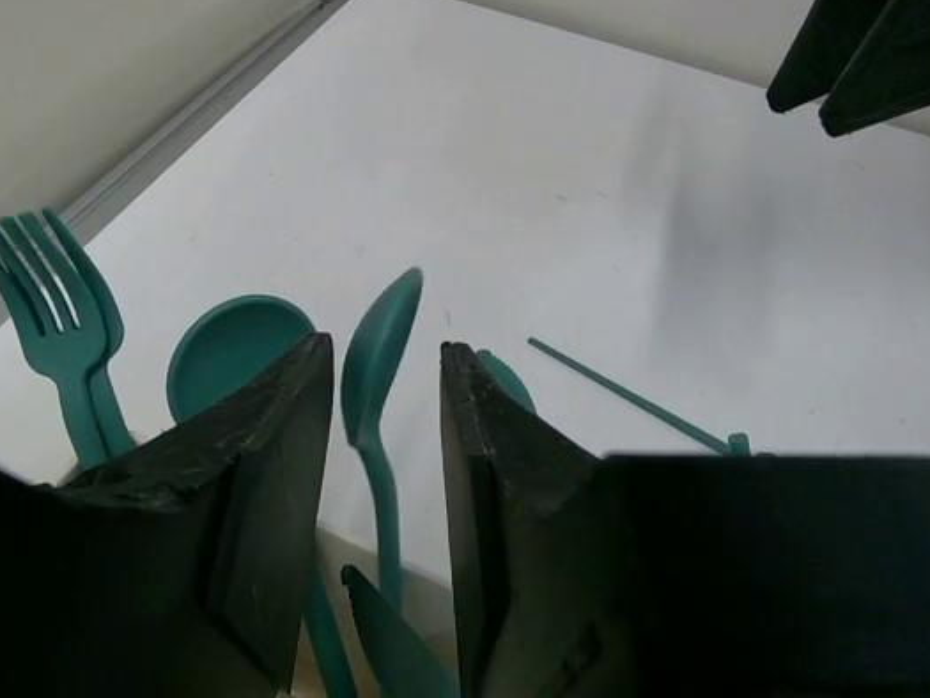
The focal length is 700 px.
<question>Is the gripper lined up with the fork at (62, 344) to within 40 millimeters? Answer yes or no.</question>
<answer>No</answer>
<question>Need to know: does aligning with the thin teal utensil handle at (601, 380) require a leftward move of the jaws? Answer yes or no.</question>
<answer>No</answer>
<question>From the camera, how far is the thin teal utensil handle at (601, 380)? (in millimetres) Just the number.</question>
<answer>454</answer>
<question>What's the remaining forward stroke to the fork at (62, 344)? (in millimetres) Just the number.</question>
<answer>24</answer>
